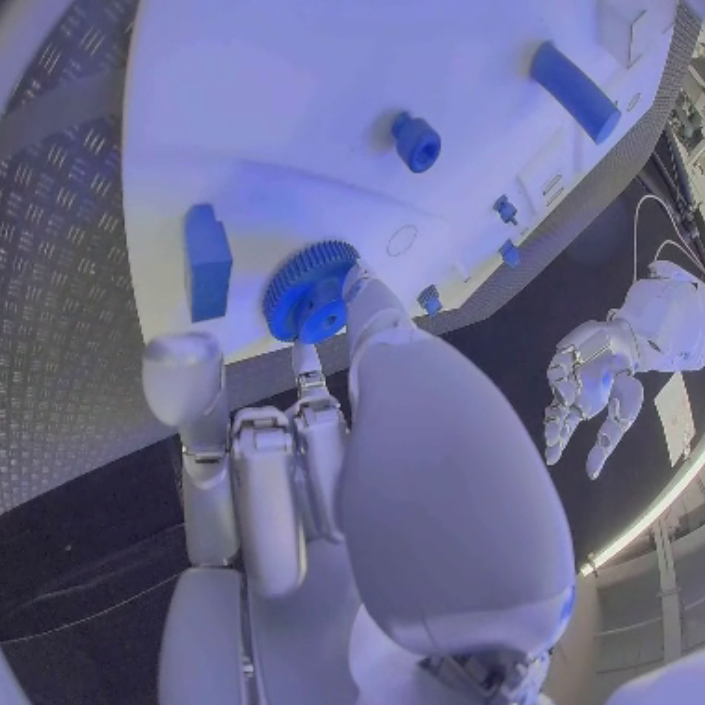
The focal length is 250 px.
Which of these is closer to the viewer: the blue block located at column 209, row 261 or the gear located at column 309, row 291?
The blue block.
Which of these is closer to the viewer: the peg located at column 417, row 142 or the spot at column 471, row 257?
The peg located at column 417, row 142.
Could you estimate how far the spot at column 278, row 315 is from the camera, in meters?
About 0.125m.
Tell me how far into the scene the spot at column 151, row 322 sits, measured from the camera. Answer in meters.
About 0.092m.
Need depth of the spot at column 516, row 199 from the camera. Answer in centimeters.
About 18.7cm.
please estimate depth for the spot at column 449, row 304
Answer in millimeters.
About 338mm.
